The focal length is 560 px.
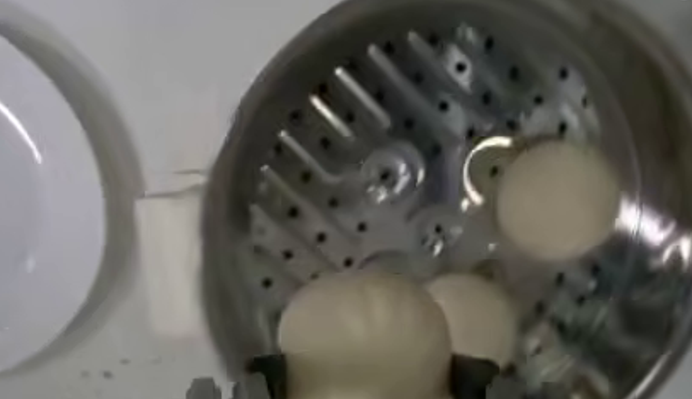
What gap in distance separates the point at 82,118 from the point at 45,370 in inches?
9.28

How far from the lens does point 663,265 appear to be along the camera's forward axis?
35.1 centimetres

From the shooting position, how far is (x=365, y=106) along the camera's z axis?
34.8 cm

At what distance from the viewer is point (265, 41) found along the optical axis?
474mm

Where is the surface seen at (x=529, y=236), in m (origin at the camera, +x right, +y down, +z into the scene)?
(0.112, 0.023, 0.341)

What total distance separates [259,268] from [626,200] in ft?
0.816

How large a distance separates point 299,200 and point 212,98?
171mm

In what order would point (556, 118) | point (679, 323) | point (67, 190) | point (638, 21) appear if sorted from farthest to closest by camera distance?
point (67, 190) > point (556, 118) > point (679, 323) > point (638, 21)

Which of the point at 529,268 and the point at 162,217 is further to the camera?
the point at 529,268

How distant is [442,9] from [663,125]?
14.6 cm

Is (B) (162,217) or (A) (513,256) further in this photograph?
(A) (513,256)

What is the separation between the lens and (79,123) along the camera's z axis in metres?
0.447

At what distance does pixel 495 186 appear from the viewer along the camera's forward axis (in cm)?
36.6

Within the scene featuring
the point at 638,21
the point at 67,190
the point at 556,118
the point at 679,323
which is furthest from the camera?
the point at 67,190

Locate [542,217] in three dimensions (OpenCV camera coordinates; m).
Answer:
(0.117, 0.011, 0.333)

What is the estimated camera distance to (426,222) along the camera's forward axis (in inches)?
14.42

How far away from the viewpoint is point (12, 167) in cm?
46.3

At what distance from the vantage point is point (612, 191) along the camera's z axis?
33.6 centimetres

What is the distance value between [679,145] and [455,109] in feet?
0.427

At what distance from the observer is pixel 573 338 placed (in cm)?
39.2

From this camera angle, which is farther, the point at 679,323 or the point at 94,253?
the point at 94,253

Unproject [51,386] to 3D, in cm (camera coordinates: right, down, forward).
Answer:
(-27.5, 17.4, 50.6)

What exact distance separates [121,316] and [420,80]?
34.4cm
